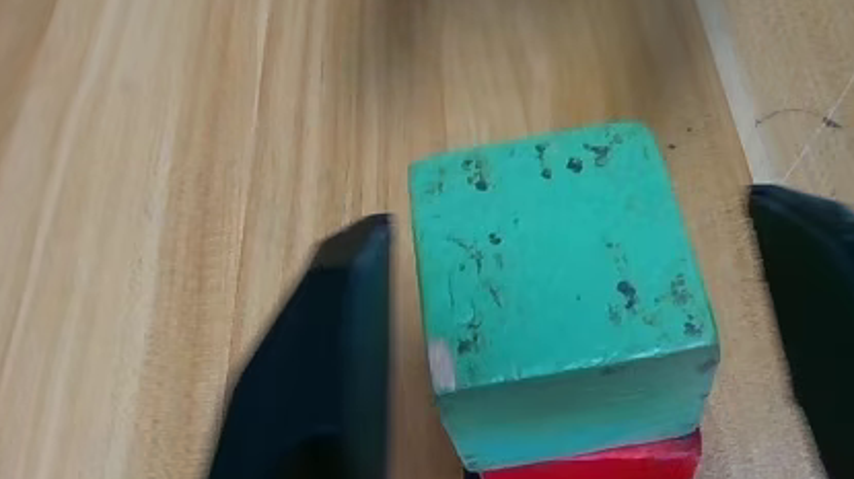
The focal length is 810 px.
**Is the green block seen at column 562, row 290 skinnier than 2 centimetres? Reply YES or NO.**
NO

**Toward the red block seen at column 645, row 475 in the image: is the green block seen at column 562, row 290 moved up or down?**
down

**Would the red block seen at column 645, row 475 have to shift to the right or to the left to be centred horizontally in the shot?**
left

